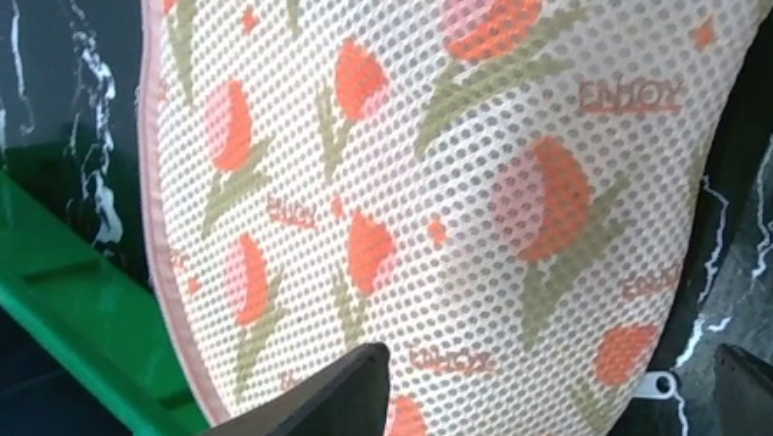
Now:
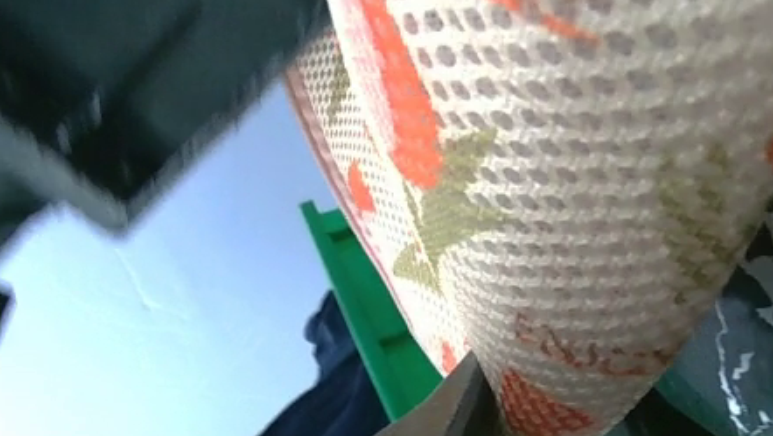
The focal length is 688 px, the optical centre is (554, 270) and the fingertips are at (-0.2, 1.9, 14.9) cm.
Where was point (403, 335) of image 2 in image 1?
[71, 269]
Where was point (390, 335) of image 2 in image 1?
[44, 270]
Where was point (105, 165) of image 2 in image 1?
out of view
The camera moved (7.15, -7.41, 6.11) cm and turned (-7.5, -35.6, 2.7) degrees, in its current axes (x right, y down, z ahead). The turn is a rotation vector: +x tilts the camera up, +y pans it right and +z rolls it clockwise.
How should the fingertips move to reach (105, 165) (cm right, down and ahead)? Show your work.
In image 1: out of view, so can't triangulate
Estimated depth ≈ 16.7 cm
Right of the camera ≈ -11.1 cm
Down from the camera ≈ -2.6 cm
From the fingertips = (right, down, depth) - fingertips = (-11.1, -2.6, 16.7) - (-0.2, 1.9, 14.9) = (-10.9, -4.5, 1.8) cm
Would closing now pinch that exact spot? no
